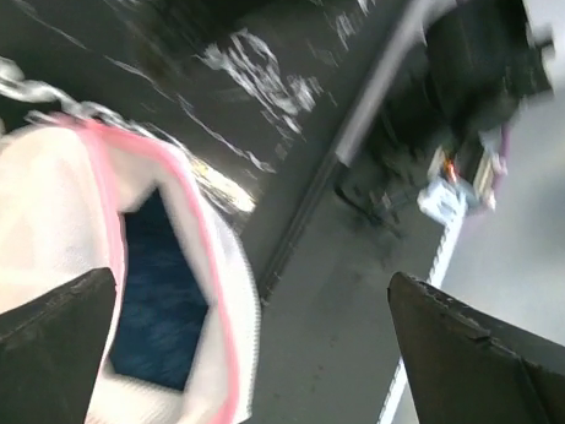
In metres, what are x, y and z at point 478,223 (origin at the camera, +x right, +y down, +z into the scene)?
(0.181, 0.011, 0.449)

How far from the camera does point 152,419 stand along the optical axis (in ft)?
0.739

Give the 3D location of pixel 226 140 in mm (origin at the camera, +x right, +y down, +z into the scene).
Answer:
(-45, -57, 378)

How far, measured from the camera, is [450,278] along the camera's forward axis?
0.418 metres

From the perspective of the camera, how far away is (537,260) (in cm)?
46.4

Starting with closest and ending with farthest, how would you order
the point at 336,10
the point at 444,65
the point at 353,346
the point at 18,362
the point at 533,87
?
the point at 18,362 → the point at 533,87 → the point at 444,65 → the point at 353,346 → the point at 336,10

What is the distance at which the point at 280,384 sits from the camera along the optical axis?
0.334 meters

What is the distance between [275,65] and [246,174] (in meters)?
0.108

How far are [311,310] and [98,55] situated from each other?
0.253 metres

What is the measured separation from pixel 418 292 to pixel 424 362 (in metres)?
0.018

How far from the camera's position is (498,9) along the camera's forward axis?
0.315 metres

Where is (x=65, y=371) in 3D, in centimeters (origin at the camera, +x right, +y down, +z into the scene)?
(-5.1, 3.8, 10.9)

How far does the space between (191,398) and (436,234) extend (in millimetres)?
273

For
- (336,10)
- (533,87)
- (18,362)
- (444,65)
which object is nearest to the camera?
(18,362)

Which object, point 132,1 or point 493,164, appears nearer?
point 132,1

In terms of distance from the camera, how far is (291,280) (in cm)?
36.2

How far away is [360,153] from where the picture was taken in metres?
0.415

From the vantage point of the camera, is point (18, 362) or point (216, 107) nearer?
point (18, 362)

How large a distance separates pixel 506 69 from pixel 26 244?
0.971 feet

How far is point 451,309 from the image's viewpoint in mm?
109

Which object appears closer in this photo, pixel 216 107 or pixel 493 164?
pixel 216 107

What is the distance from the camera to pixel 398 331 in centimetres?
14.2

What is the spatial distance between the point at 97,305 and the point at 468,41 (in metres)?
0.294
